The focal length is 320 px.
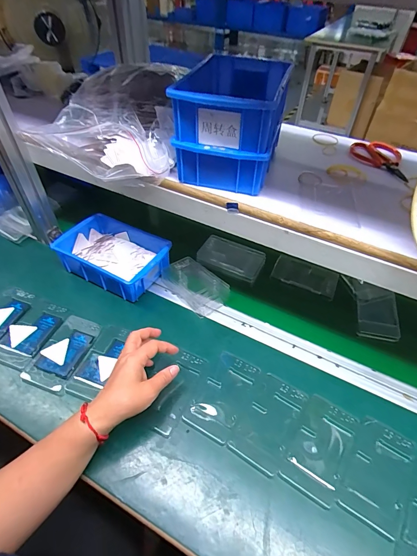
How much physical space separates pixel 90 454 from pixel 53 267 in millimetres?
401

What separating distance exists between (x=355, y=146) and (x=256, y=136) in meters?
0.266

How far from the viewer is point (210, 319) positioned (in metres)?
0.577

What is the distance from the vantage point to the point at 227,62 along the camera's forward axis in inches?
19.12

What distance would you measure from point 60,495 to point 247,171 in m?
0.466

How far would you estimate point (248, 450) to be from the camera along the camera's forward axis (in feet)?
1.407

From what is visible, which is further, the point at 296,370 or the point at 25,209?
the point at 25,209

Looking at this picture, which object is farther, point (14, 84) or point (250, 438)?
point (14, 84)

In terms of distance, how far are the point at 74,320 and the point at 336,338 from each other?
1.538ft

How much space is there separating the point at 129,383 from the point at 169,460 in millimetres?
123

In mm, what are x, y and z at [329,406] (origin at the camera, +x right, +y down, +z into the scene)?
(181, 191, 466)

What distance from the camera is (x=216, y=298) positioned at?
0.599 metres

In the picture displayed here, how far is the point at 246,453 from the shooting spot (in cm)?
42.6

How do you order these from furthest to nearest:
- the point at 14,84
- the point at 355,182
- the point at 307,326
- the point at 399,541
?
the point at 14,84 > the point at 307,326 > the point at 355,182 > the point at 399,541

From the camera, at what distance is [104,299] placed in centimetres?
61.3

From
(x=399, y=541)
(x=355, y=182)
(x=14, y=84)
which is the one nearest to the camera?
(x=399, y=541)

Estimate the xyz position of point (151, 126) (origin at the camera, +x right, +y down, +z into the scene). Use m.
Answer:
(-0.085, -0.229, 0.481)

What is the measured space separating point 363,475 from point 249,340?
247 mm

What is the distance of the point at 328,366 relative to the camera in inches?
20.71

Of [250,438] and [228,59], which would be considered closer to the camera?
[250,438]

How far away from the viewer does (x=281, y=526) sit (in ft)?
1.240

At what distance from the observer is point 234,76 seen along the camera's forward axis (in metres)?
0.500

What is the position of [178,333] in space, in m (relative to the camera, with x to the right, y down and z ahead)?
(-0.051, 0.095, 0.539)
